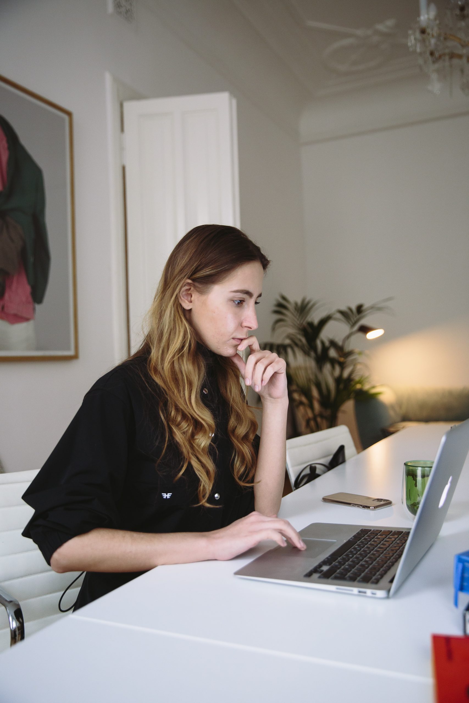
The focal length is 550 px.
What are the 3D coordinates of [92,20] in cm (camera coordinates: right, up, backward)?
(-77, 181, -302)

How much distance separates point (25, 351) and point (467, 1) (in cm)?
313

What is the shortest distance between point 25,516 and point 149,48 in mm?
3201

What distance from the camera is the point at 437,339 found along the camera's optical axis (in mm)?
5801

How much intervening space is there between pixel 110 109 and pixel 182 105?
0.40 meters

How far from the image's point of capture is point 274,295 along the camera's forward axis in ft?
18.0

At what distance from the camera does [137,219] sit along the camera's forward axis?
10.2ft

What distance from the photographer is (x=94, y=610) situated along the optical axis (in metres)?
0.79

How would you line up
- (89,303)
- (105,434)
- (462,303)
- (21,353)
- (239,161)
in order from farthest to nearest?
(462,303) → (239,161) → (89,303) → (21,353) → (105,434)

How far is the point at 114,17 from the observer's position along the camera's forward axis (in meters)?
3.18

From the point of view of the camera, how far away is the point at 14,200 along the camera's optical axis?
8.05 feet

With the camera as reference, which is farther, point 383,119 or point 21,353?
point 383,119

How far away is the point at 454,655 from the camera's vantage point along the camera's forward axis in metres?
0.55

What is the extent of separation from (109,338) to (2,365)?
763 mm

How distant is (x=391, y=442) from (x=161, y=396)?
56.9 inches

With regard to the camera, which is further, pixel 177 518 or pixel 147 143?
pixel 147 143

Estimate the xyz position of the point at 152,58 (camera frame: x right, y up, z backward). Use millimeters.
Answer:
(-524, 1867, -3529)

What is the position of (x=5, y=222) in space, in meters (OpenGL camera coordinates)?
(-0.99, 0.56, -2.39)

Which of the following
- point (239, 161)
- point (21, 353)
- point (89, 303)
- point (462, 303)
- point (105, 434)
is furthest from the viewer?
point (462, 303)

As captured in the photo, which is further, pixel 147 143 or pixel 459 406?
pixel 459 406

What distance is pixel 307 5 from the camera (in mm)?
4453

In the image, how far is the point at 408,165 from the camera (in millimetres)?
5910

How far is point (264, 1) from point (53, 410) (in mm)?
3580
